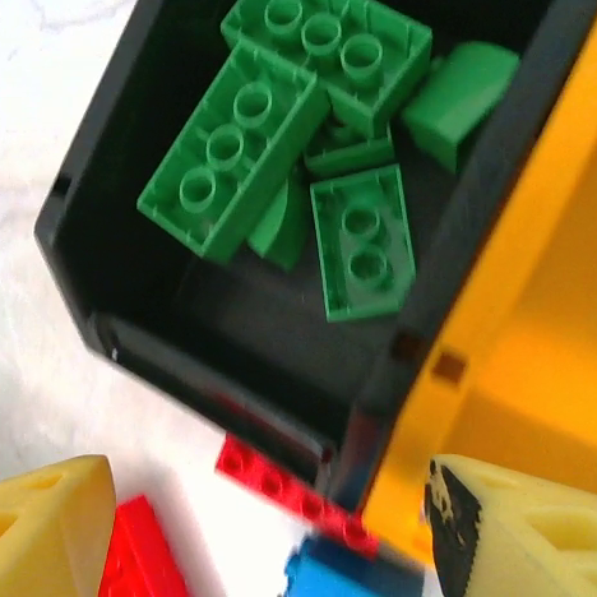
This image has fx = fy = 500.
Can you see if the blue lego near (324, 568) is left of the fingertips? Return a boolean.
False
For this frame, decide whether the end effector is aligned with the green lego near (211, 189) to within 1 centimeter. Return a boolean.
False
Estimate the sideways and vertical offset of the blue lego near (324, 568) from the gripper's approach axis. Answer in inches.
Move the gripper 0.7 inches right and 3.0 inches down.
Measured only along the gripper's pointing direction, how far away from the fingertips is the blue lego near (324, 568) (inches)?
Something like 1.4 inches.
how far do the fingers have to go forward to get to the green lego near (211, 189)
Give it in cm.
Looks like 9.8 centimeters.
